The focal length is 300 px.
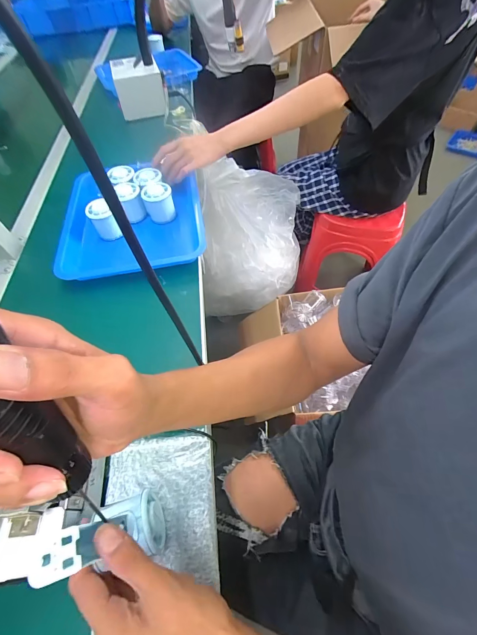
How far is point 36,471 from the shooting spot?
5.76 inches

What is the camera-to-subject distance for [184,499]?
0.332 meters

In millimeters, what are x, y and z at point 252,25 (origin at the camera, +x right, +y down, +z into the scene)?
(54, -1136, 1166)

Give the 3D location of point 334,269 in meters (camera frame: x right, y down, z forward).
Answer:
(0.464, -0.230, 1.449)

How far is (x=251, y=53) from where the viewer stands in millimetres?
1296

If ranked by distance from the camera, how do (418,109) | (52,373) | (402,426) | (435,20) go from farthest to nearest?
1. (418,109)
2. (435,20)
3. (402,426)
4. (52,373)

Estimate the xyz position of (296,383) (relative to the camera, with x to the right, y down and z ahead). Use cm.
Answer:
(6.5, 7.4, 33.6)

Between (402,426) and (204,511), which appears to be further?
(204,511)

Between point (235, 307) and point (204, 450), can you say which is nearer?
point (204, 450)

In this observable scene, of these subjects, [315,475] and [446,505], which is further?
[315,475]

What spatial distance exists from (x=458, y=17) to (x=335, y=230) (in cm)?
52.5

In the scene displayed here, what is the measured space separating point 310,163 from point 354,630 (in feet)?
3.968

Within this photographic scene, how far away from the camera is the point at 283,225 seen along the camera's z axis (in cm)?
92.4

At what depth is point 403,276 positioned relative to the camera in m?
0.247

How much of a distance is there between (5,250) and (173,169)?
0.346 meters

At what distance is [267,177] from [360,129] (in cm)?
28.0

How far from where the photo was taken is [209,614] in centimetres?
21.9

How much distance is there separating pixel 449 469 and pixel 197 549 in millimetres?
249

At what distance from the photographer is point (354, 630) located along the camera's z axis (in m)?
0.369

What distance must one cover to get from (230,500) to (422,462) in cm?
28.8

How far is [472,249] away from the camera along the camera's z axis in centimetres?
20.2

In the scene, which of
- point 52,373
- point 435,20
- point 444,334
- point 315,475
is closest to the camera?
point 52,373

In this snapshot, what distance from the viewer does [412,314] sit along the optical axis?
0.790 ft
